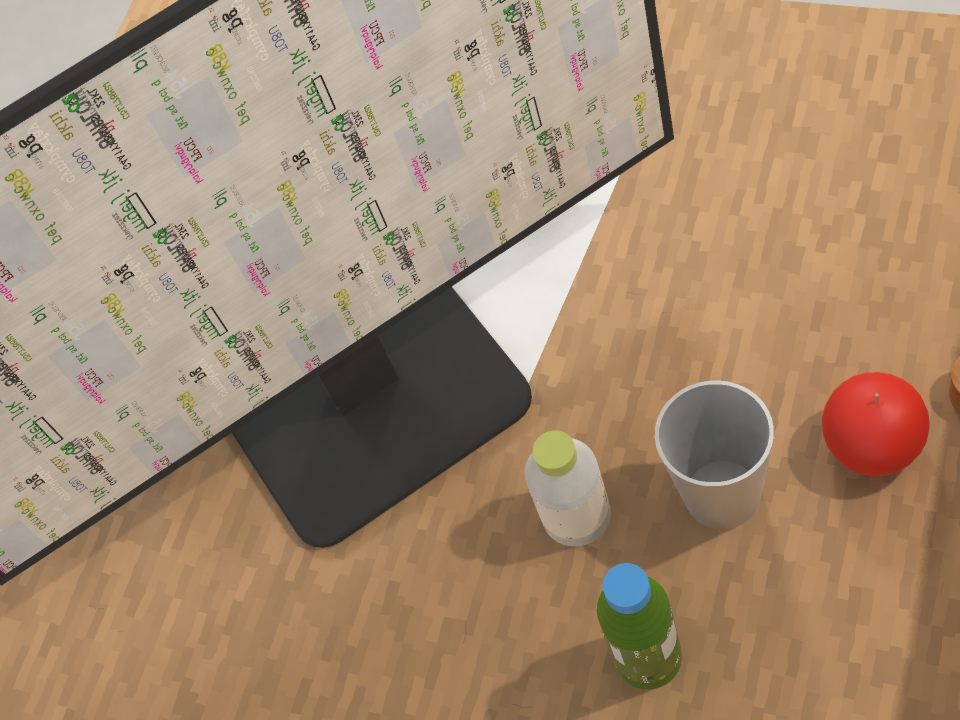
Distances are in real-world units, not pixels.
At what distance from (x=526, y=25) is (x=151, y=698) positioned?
57.8 cm

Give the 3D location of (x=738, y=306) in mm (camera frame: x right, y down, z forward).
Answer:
(209, -43, 1245)

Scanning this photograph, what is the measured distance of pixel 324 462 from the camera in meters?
1.236

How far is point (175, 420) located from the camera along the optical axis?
1.117 m

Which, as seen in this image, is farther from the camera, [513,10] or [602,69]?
[602,69]

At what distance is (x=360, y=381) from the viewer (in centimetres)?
123.3

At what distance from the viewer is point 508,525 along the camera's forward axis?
118.9cm

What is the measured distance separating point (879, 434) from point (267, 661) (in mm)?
486

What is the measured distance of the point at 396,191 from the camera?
1073 mm

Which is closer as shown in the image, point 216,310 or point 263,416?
point 216,310

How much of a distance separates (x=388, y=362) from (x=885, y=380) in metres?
0.387

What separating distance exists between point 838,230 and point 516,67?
353mm

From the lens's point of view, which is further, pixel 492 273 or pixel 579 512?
pixel 492 273

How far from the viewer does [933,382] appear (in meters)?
1.179

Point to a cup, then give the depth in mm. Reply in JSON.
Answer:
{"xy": [716, 450], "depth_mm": 1166}

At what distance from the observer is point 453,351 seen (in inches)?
49.76

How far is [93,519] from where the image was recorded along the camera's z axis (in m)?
1.147

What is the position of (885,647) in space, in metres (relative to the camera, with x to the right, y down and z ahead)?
(0.286, 0.203, 1.087)
